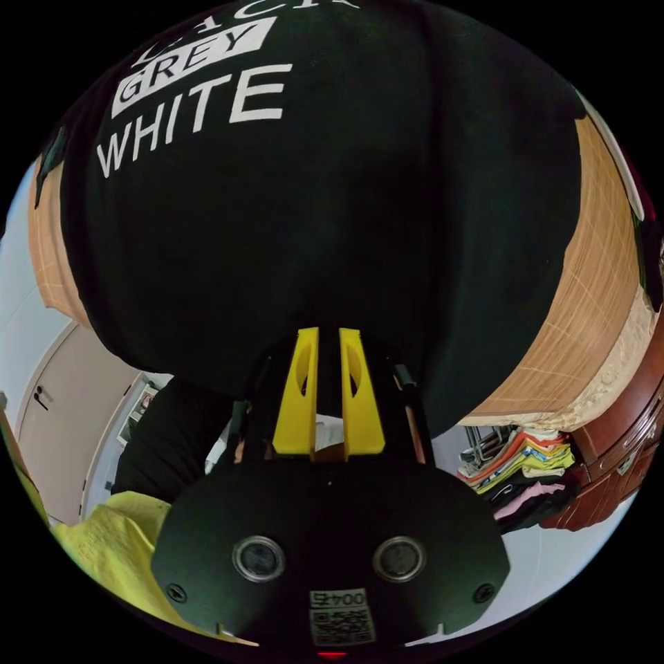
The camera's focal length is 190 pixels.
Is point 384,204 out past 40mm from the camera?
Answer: yes
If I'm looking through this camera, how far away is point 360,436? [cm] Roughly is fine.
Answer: 6cm
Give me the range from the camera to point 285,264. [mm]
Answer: 135mm
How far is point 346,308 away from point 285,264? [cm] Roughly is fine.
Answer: 6cm
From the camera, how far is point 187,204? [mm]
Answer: 101mm
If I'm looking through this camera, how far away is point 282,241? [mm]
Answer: 124mm
